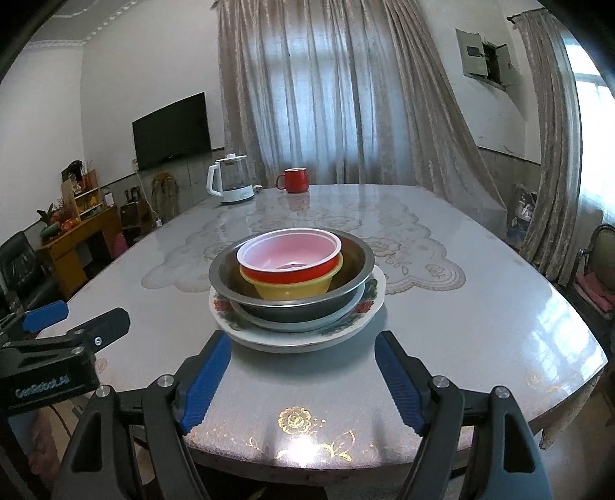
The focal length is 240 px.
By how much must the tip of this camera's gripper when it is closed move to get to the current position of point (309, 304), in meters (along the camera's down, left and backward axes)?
(-0.009, -0.004, -0.051)

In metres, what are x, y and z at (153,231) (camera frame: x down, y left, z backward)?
(-0.118, 0.475, -0.644)

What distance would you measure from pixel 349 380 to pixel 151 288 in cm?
34.9

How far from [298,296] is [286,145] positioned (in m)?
1.899

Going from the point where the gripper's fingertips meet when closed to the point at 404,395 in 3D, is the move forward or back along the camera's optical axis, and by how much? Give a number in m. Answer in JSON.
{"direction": "back", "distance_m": 0.053}

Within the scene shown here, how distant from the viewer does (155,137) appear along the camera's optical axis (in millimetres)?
1827

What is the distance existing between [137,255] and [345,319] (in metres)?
0.534

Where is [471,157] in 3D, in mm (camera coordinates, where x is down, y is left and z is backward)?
(-915, -1389, -1416)

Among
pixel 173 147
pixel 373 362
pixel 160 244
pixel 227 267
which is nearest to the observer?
pixel 373 362

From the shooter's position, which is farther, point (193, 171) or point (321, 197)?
point (193, 171)

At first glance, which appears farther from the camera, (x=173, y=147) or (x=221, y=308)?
(x=173, y=147)

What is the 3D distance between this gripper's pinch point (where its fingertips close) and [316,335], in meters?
0.066

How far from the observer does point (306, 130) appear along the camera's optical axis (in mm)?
1709

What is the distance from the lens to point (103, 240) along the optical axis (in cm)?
213.9

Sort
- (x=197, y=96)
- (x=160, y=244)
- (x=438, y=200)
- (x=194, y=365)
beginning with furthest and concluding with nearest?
1. (x=197, y=96)
2. (x=438, y=200)
3. (x=160, y=244)
4. (x=194, y=365)

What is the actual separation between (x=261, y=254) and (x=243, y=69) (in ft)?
6.910

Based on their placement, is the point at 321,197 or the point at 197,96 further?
the point at 197,96

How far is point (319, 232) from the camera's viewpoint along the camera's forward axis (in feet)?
0.956

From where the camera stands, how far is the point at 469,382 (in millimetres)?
162

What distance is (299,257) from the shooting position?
30.6cm

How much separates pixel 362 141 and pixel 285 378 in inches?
76.59

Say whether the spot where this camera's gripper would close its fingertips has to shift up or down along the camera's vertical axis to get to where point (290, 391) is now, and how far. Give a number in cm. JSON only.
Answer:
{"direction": "down", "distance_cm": 7.0}

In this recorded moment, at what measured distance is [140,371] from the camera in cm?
20.0

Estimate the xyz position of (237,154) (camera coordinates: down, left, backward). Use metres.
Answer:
(-1.012, 0.577, -1.875)

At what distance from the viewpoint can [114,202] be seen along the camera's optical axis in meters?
2.246

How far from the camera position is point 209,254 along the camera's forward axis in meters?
0.444

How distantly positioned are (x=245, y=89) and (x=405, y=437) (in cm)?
226.8
